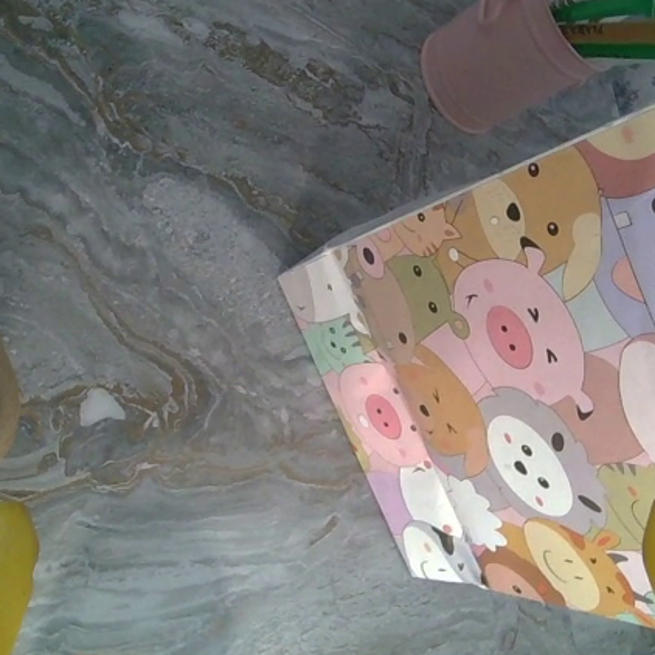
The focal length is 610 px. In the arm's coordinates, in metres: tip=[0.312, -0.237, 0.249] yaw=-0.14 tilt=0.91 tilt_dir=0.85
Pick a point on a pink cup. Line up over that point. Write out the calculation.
Pink cup: at (500, 58)
Where the gripper would land: (43, 495)
Error right in the picture ≈ 0.251 m
Error up in the picture ≈ 0.296 m
Picture right, in the arm's axes = (cos(yaw), sin(yaw)) = (cos(-0.14), sin(-0.14)) = (0.990, -0.140)
Picture up, in the arm's axes = (-sin(yaw), cos(yaw)) = (0.140, 0.990)
Move = error right * picture right + error up * picture up = 0.251 * (0.990, -0.140) + 0.296 * (0.140, 0.990) = (0.290, 0.258) m
New position = tip + move = (0.312, -0.237) + (0.290, 0.258) = (0.602, 0.021) m
Distance to move = sqrt(0.290^2 + 0.258^2) = 0.388 m
Lined up already (within 0.02 m)? 0.388 >= 0.02, so no
